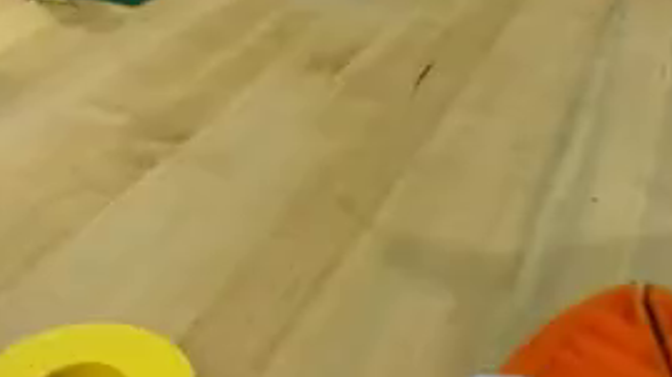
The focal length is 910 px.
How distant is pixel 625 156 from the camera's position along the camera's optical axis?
59.6cm

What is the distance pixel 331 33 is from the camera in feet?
2.48

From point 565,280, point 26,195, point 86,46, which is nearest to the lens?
point 565,280

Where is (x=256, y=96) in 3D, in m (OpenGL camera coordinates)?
(-0.054, 0.063, -0.648)

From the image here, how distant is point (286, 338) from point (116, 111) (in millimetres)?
256

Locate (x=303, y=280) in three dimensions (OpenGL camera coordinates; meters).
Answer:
(-0.016, -0.047, -0.466)

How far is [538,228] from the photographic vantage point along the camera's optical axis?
0.52 metres

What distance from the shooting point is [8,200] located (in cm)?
51.9

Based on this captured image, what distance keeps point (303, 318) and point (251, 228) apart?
0.08 meters

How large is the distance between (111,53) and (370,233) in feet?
0.96

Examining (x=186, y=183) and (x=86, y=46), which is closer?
(x=186, y=183)

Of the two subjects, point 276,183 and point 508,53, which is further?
point 508,53

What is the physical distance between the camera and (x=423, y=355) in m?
0.42

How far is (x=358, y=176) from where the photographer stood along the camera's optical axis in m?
0.56

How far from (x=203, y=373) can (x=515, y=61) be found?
0.42 meters

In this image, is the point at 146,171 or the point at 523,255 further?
the point at 146,171

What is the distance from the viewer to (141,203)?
0.52m

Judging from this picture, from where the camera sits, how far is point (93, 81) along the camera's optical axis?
655 mm

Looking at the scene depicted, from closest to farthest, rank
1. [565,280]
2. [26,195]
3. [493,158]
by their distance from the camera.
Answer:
[565,280] < [26,195] < [493,158]

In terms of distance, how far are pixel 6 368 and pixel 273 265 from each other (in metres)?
0.14

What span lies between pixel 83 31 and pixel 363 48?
21.3cm

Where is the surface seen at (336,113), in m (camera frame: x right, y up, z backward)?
(0.001, 0.051, -0.630)

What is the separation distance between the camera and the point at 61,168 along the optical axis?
55.3 centimetres
